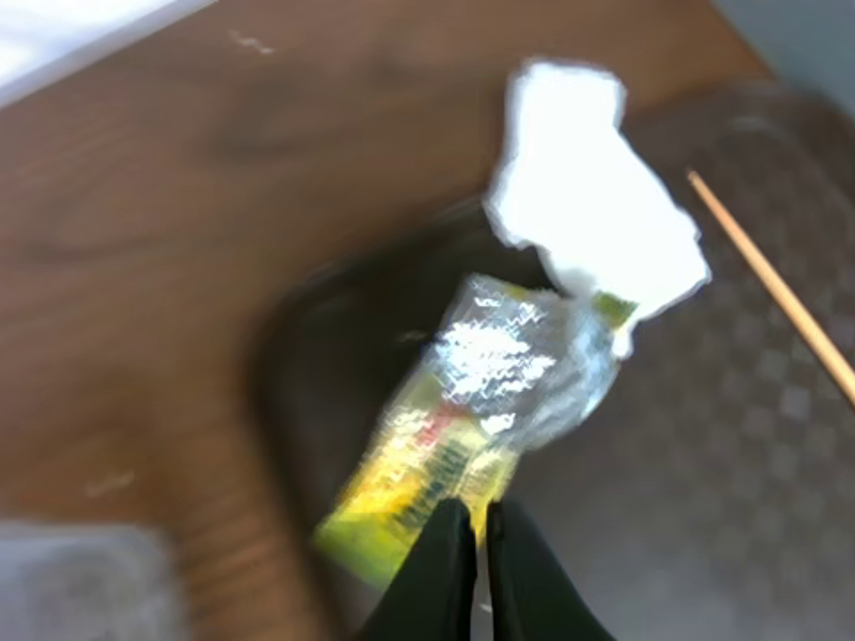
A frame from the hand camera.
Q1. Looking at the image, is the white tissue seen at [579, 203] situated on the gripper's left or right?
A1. right

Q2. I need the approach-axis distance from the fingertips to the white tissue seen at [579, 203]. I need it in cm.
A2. 18.0 cm

